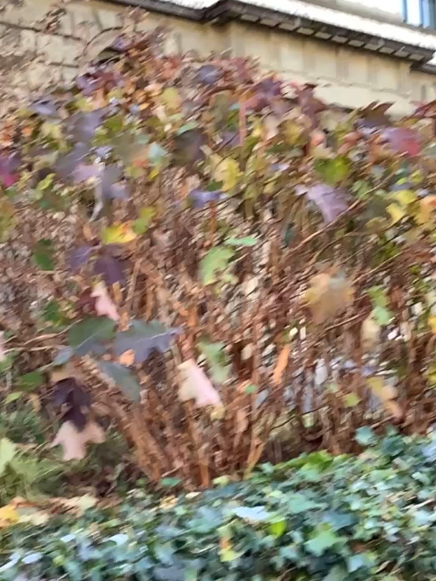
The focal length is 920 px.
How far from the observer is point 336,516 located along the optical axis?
226 cm

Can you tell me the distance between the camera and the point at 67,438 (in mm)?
2787

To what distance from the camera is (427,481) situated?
8.16 feet

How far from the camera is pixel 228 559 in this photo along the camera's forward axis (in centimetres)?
211

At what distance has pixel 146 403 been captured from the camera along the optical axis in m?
3.20

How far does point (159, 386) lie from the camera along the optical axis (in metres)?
3.23

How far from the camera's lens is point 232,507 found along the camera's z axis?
2.32 metres
